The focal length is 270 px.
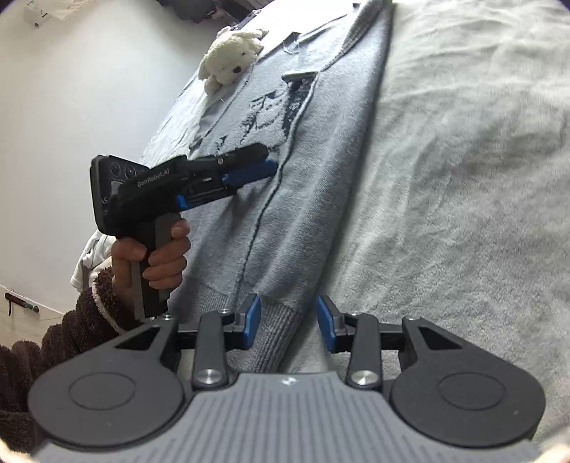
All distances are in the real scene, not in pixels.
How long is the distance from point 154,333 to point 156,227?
0.197 m

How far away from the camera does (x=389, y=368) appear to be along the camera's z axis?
10.7 cm

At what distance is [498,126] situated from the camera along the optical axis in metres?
0.112

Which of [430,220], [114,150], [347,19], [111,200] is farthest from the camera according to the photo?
[114,150]

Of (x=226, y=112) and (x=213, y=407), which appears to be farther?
(x=226, y=112)

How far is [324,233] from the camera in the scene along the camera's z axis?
172 millimetres

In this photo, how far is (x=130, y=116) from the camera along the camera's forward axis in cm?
151.6

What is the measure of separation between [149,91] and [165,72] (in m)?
0.229

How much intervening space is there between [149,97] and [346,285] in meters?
2.089

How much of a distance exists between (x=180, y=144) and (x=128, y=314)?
500mm

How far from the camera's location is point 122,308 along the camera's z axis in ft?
0.864

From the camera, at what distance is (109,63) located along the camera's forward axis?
1310 millimetres

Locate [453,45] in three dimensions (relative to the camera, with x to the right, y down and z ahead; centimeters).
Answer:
(15.1, -17.3, 15.6)

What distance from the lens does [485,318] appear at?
0.092 m

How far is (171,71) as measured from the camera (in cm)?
169.2

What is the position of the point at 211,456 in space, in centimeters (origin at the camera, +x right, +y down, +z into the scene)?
(-1.4, 4.0, 3.4)

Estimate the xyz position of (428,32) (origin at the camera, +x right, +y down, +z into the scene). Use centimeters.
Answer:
(14.7, -21.1, 18.3)

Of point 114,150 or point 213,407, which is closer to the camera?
point 213,407

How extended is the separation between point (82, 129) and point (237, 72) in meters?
1.490

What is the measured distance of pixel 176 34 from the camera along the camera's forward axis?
1.656m

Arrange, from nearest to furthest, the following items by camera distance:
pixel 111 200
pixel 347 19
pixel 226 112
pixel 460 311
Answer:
pixel 460 311 < pixel 111 200 < pixel 347 19 < pixel 226 112

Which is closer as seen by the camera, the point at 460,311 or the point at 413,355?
the point at 413,355

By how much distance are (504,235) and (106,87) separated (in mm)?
2151
